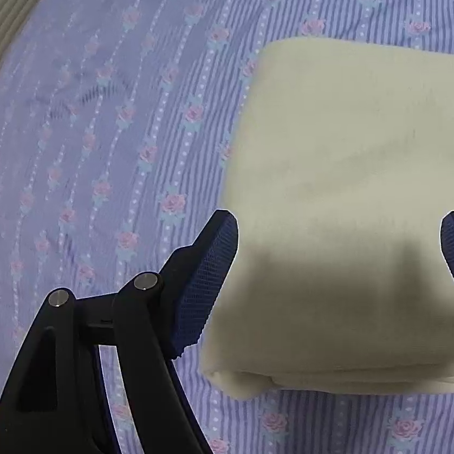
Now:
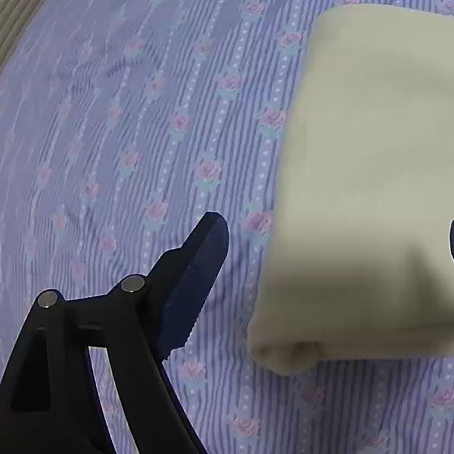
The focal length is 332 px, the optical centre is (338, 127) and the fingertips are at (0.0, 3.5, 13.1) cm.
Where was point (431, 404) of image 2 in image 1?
[392, 435]
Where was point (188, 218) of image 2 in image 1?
[155, 249]
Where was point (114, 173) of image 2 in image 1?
[89, 202]
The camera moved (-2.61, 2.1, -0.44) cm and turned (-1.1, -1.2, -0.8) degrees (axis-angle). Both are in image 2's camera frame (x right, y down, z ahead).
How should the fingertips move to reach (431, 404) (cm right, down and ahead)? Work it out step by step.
In image 1: (392, 435)
Lens distortion: too large to triangulate
Depth by eye ~ 16.0 cm
Right of the camera ~ 6.3 cm
Down from the camera ~ 18.8 cm
Offset = (right, down, depth) - fingertips = (6.3, 18.8, 16.0) - (0.0, 3.5, 13.1) = (6.3, 15.3, 2.9) cm
If I closed now, would that point be between the fingertips? no
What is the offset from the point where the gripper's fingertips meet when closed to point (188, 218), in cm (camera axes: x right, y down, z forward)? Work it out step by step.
In image 1: (155, 249)
Lens distortion: too large to triangulate
Depth by eye ~ 23.2 cm
Right of the camera ~ -11.6 cm
Down from the camera ~ 7.0 cm
Offset = (right, down, depth) - fingertips = (-11.6, 7.0, 23.2) - (0.0, 3.5, 13.1) = (-11.6, 3.5, 10.1) cm
If I closed now, would that point be between the fingertips? no
